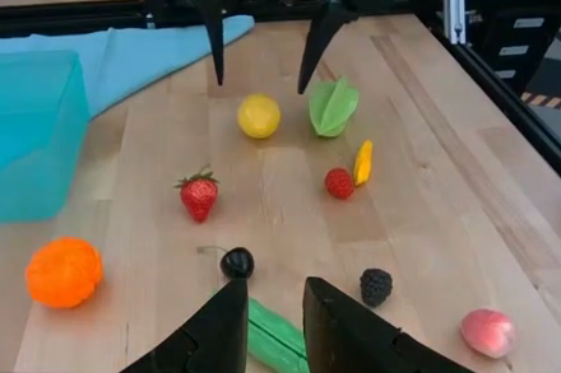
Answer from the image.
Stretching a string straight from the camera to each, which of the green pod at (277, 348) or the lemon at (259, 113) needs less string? the green pod
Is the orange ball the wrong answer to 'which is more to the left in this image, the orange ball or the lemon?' no
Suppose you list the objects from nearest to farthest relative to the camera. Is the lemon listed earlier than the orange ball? no
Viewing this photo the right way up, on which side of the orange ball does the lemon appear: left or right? right
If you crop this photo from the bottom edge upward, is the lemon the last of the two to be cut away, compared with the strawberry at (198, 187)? yes
